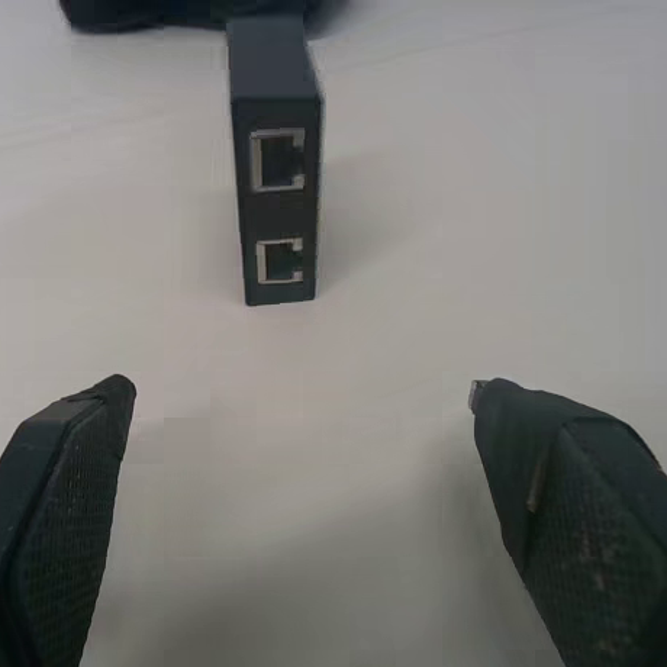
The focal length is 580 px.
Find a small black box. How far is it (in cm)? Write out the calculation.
Position in the image: (277, 102)
Opposite edges: (235, 162), (319, 157)
Size in pixels = sqrt((319 - 235)^2 + (162 - 157)^2) = 84 px
True size: about 1.9 cm
Distance from the camera = focal length * true size / size in pixels = 580 * 1.9 / 84 = 13.1 cm
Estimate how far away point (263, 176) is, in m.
0.133
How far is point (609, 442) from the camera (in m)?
0.069
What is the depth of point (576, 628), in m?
0.068
